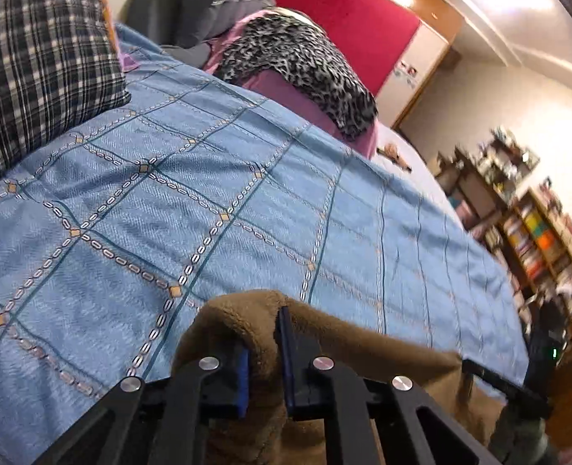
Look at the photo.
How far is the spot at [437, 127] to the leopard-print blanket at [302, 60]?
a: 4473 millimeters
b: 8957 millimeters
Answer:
a: 4473 millimeters
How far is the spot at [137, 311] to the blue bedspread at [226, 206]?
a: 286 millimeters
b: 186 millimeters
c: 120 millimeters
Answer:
b: 186 millimeters
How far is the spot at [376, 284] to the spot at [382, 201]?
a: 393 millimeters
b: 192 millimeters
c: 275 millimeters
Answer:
c: 275 millimeters
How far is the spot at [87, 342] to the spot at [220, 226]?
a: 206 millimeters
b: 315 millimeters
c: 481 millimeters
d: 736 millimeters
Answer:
a: 206 millimeters
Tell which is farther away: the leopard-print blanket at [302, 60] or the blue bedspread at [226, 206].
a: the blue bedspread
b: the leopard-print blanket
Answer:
b: the leopard-print blanket
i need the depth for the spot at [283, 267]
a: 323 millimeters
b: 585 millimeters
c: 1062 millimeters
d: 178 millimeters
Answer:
a: 323 millimeters
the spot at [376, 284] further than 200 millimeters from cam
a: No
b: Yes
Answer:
b: Yes
